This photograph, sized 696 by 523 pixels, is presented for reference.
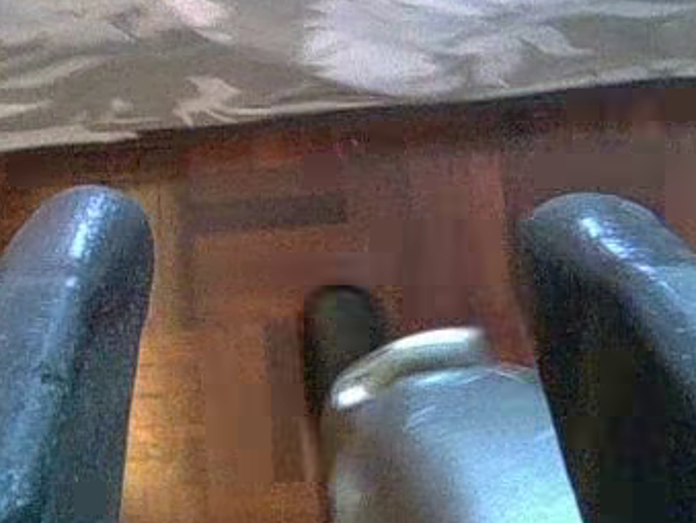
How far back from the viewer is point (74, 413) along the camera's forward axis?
0.213ft

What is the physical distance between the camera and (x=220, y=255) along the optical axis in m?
0.666

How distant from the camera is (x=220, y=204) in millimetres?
662

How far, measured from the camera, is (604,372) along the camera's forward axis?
0.084 meters

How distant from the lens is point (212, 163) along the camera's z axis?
659 mm

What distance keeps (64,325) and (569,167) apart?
633 millimetres

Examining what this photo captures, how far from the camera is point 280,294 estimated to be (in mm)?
669

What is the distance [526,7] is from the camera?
31.4 centimetres

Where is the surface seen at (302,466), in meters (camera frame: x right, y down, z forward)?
(-0.039, 0.164, 0.681)

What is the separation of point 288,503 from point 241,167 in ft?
0.898

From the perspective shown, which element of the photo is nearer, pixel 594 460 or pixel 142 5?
pixel 594 460

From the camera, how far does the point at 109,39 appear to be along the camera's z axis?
0.996 feet

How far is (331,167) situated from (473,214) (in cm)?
11.8

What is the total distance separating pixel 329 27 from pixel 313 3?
22 mm

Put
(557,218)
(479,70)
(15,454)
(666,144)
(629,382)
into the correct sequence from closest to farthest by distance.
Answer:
(15,454), (629,382), (557,218), (479,70), (666,144)

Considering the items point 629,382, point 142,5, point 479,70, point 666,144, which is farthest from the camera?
point 666,144

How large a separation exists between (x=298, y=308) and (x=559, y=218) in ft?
1.892

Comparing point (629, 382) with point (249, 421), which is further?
point (249, 421)

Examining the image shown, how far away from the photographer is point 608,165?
66.5cm

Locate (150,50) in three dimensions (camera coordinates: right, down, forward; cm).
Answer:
(-8.0, -8.5, 32.2)

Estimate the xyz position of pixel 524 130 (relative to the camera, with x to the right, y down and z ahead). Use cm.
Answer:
(13.7, -10.4, 66.0)
